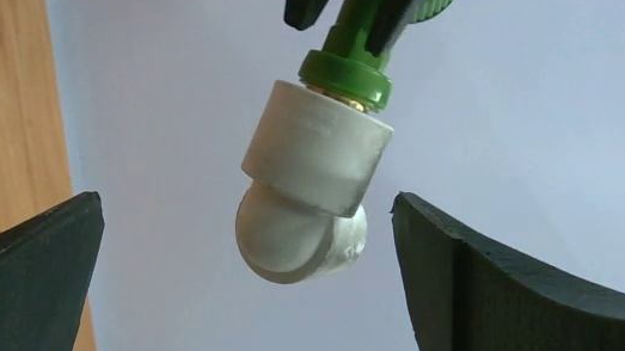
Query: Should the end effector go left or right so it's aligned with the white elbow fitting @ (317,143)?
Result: right
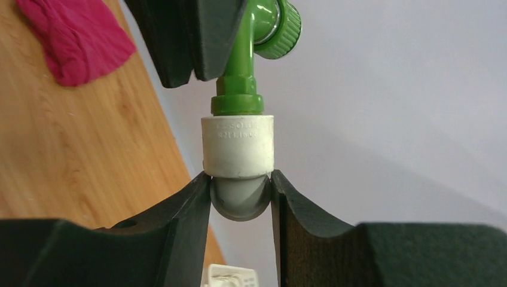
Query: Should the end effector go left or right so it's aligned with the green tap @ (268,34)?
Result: right
